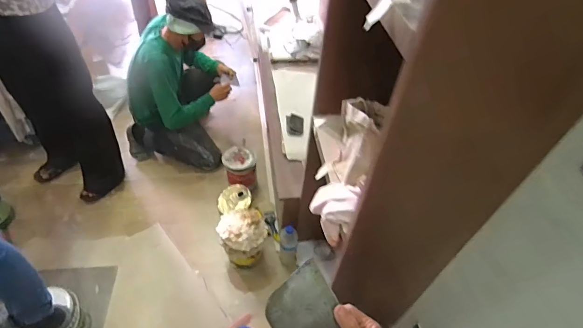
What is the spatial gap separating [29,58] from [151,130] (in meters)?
0.577

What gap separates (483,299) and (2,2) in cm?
166.8

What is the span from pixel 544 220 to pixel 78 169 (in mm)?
1886

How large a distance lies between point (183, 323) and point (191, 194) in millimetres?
650

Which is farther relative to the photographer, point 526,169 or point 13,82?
point 13,82

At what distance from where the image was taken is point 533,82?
652 millimetres

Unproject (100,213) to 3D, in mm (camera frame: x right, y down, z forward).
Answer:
(-918, 236, 1662)

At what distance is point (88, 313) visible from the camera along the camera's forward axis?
1363 millimetres

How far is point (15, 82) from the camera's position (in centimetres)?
150.0

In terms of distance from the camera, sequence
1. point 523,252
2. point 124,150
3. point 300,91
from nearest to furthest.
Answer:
point 523,252 → point 124,150 → point 300,91

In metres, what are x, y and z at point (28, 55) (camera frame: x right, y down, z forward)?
(-1.128, -0.466, 1.485)

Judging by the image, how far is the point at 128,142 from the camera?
5.865 feet

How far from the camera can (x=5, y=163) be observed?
183.2 centimetres

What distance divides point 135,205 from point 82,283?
0.403 m

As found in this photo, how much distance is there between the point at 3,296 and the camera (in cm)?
96.3

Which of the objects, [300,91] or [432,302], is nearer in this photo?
[432,302]

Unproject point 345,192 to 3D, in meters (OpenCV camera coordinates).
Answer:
(0.131, 0.068, 0.833)

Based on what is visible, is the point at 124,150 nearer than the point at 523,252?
No

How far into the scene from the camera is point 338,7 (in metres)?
0.777

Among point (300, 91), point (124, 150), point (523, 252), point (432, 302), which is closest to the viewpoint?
point (523, 252)

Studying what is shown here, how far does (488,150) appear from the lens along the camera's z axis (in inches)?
31.53

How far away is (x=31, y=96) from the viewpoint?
155.9cm

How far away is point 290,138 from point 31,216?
127.6 centimetres
